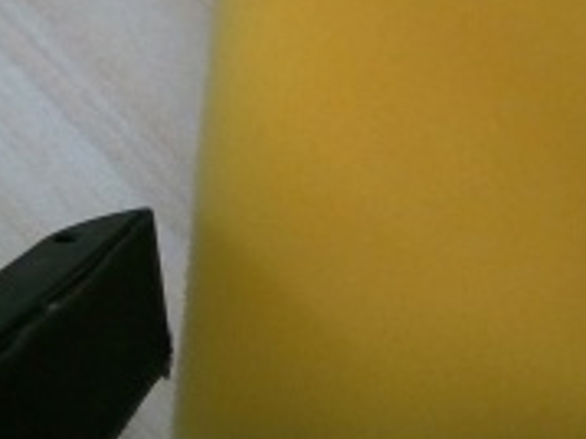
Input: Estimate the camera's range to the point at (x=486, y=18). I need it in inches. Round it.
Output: 4 in
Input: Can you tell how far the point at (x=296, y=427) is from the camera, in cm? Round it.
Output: 10 cm
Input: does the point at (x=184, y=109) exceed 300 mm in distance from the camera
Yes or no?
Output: no
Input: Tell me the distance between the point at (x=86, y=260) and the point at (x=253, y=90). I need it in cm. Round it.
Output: 3 cm
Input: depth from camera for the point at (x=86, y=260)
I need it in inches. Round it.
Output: 3 in
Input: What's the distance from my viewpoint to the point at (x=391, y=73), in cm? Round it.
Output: 9 cm
